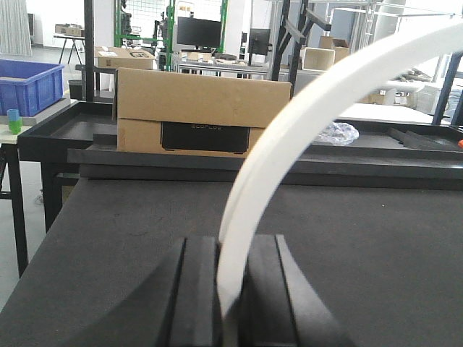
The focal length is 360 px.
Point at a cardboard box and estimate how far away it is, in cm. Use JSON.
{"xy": [171, 112], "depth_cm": 94.3}
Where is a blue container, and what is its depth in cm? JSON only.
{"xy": [30, 94], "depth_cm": 143.3}
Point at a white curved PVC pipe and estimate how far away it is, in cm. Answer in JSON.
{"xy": [375, 64], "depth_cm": 8.1}
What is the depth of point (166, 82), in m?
0.923
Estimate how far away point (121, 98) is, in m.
0.915
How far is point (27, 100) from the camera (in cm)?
142.4
